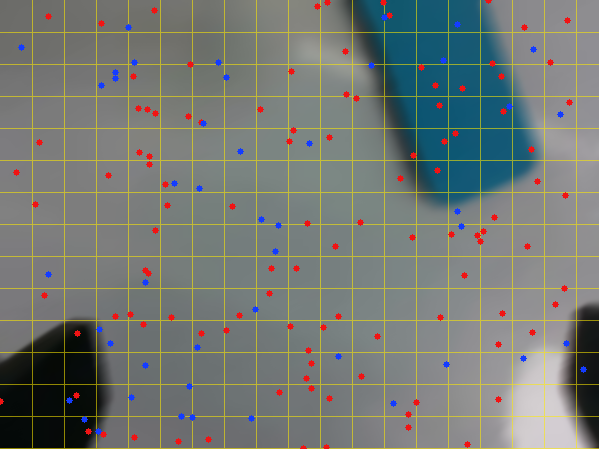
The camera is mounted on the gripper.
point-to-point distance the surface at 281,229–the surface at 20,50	128 millimeters
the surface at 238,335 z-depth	246 millimeters
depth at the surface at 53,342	111 millimeters
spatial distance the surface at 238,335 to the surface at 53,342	138 millimeters
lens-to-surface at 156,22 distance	230 millimeters
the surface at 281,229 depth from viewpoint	239 millimeters
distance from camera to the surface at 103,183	237 millimeters
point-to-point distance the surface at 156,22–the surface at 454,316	174 millimeters
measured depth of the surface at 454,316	247 millimeters
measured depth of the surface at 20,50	231 millimeters
